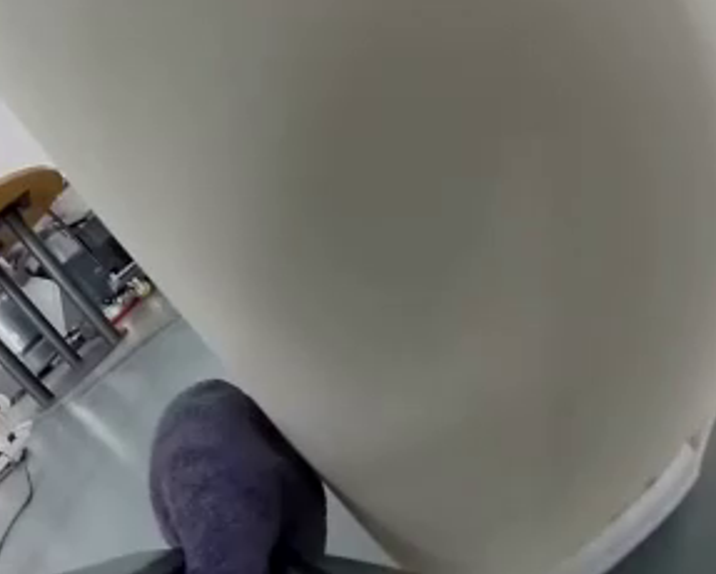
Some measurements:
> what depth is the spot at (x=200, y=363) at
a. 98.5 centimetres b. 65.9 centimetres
b
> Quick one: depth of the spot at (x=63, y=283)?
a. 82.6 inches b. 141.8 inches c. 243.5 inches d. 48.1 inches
d
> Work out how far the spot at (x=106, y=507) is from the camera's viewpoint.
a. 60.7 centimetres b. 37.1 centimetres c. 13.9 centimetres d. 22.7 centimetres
b
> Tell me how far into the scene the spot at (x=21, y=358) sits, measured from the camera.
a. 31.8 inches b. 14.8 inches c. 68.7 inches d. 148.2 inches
c
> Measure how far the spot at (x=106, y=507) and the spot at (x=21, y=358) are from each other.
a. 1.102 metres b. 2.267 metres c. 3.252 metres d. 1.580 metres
b
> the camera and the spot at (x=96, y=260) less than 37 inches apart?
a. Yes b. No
b
